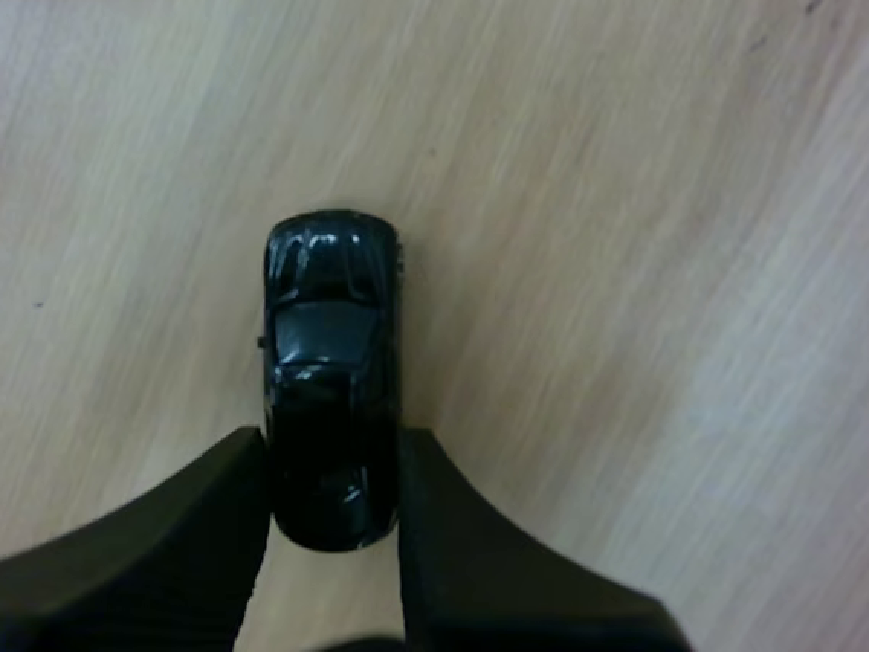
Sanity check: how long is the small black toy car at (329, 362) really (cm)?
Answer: 7 cm.
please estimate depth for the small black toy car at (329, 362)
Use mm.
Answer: 109 mm.
